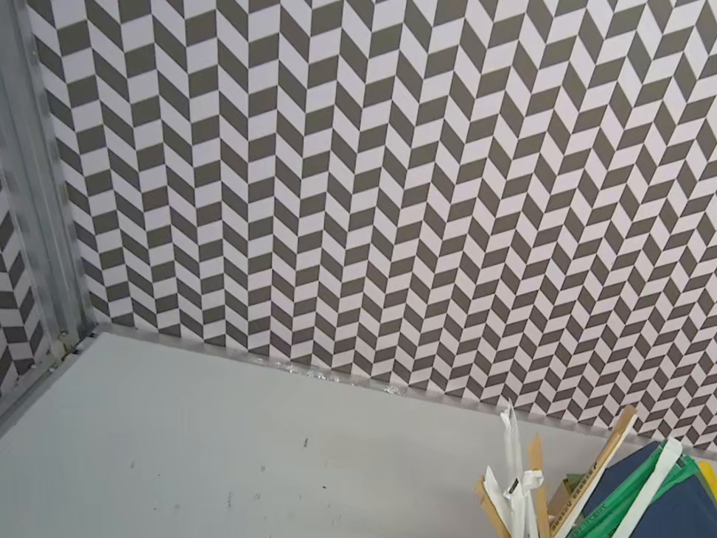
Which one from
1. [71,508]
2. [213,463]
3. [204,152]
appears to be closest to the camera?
[71,508]

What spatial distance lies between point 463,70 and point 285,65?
15.9 cm

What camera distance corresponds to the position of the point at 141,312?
66.4 cm

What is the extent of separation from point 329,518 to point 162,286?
1.032 feet

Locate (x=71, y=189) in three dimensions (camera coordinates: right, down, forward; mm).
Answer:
(-266, -63, 611)

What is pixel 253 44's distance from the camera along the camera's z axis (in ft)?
1.683

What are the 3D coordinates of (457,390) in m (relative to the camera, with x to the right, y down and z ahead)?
(0.132, 0.153, 0.639)

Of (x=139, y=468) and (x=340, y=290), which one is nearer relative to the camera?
(x=139, y=468)

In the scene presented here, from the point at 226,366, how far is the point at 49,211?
206mm

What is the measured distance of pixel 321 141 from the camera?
537 millimetres

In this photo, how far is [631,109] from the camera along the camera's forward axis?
461mm

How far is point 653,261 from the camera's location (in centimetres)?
52.0

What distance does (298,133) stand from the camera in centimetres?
53.8

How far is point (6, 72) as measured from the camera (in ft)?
1.753

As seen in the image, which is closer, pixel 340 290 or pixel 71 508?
pixel 71 508

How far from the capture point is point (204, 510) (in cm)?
47.7

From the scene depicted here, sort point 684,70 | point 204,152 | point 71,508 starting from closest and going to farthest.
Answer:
point 684,70
point 71,508
point 204,152

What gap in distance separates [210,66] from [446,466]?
43.3 centimetres

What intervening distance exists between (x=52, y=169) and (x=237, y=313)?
0.646ft

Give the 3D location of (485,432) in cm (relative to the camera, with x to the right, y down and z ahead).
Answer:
(16.1, 19.6, 59.7)

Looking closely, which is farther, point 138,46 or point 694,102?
point 138,46

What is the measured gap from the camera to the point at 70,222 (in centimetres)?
62.1

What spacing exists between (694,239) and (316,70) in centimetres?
42.5
